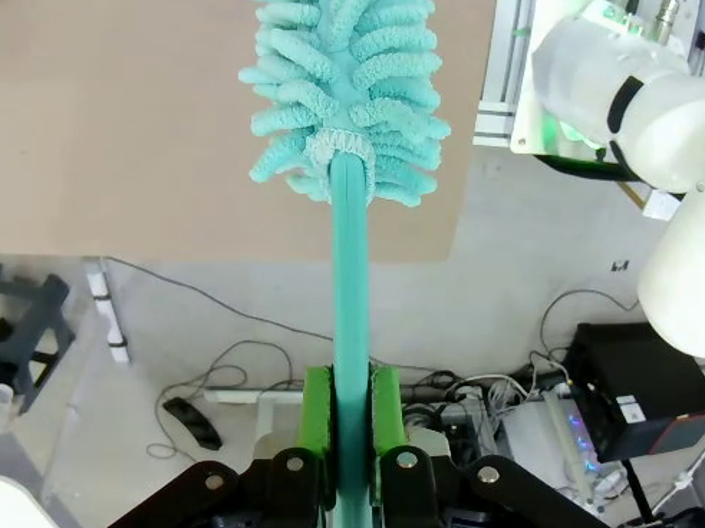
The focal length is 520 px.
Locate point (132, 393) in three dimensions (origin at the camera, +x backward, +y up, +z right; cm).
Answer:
(-199.3, -54.6, -90.9)

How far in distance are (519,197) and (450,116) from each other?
1.121m

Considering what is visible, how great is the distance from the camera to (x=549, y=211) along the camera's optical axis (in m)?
1.540

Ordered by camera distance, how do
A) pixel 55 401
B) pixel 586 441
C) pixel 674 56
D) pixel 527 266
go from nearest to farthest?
pixel 674 56, pixel 527 266, pixel 586 441, pixel 55 401

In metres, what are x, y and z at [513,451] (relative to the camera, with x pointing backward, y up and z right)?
(-1.796, -0.697, 0.599)

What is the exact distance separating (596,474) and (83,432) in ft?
7.379

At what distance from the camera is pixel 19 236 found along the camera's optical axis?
515 mm

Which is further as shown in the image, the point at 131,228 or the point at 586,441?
the point at 586,441

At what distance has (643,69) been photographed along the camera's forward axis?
1.337ft

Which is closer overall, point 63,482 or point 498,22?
point 498,22

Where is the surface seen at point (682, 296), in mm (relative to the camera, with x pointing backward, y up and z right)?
(-310, -24, 228)

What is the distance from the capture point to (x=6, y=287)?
5.092ft

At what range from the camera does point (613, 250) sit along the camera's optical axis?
1.639 metres

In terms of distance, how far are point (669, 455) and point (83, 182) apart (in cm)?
342.8

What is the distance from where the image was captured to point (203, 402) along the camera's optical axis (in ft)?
6.646

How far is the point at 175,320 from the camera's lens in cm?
176.2

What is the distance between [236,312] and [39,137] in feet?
4.381

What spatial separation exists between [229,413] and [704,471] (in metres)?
3.177

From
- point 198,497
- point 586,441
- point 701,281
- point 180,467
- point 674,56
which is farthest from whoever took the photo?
point 180,467

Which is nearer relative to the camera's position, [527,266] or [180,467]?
[527,266]

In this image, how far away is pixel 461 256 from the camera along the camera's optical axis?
1629 mm

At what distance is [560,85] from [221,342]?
1.554 meters

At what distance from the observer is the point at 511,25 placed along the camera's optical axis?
0.544 m
